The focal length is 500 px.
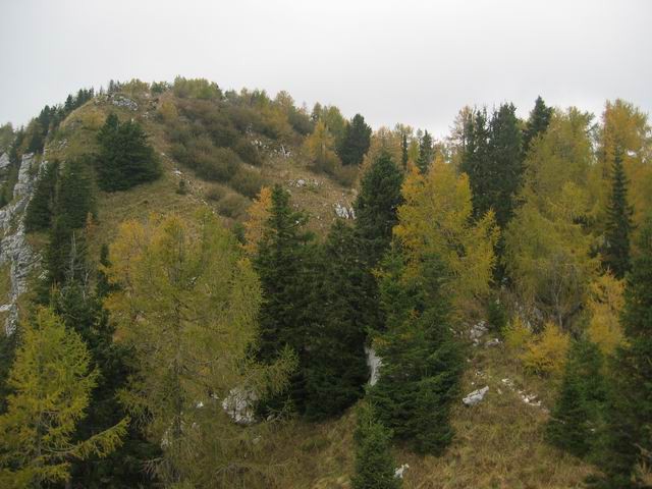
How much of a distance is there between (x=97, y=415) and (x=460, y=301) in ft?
54.9

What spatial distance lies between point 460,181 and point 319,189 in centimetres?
3669

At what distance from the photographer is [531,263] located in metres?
24.3

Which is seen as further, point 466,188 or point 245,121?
point 245,121

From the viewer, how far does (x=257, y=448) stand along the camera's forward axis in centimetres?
1814

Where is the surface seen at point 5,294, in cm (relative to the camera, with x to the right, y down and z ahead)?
(-2995, 471, 4631)

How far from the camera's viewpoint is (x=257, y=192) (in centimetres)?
5606

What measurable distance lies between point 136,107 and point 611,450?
74268 millimetres

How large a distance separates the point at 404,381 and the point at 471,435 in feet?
9.60

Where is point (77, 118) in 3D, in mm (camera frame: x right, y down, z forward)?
(-32958, -16716, 65812)

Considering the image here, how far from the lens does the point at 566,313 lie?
2447cm

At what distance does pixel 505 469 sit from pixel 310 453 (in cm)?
847

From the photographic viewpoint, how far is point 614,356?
12016 mm

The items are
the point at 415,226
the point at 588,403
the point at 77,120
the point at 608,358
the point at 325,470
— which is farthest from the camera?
the point at 77,120

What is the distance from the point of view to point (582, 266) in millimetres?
23297

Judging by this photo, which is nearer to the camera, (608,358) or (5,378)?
(608,358)

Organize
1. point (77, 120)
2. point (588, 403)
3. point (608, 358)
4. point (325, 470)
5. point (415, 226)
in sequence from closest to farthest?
point (608, 358) → point (588, 403) → point (325, 470) → point (415, 226) → point (77, 120)

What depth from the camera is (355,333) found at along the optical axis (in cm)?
2244

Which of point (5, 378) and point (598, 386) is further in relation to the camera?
point (5, 378)

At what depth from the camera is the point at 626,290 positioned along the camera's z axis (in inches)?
474

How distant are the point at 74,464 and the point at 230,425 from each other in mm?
6083

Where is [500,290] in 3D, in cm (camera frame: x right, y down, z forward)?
(945, 251, 2678)

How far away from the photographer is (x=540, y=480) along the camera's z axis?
589 inches
